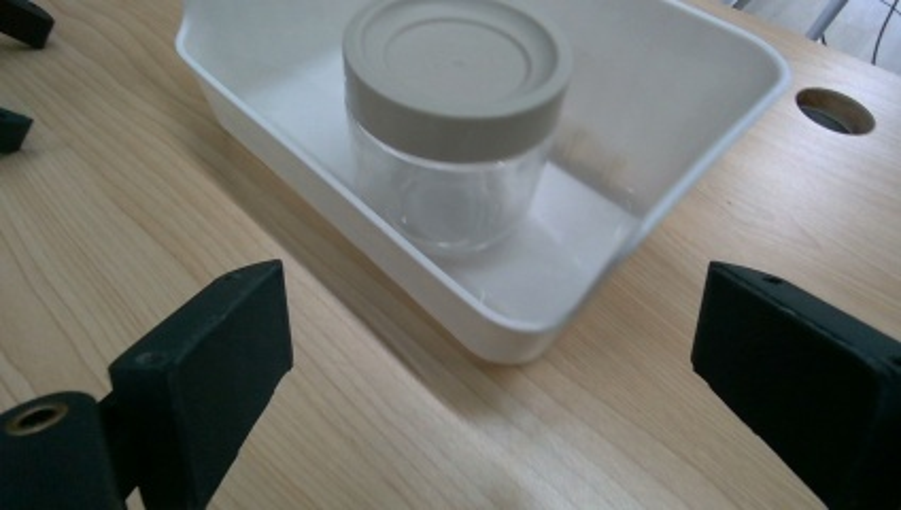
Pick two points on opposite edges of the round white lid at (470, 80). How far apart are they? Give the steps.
Physical size ≈ 7.1 cm
Edges: (347, 80), (566, 80)
Apparent size = 566 − 347 = 219 px
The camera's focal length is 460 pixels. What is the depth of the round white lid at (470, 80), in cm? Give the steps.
Distance = focal length × physical size / apparent size = 460 × 7.1 / 219 = 14.9 cm
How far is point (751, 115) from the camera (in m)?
0.148
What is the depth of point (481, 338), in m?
0.167
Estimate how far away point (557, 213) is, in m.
0.235
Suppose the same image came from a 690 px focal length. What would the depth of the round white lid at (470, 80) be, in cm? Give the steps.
Distance = focal length × physical size / apparent size = 690 × 7.1 / 219 = 22.4 cm
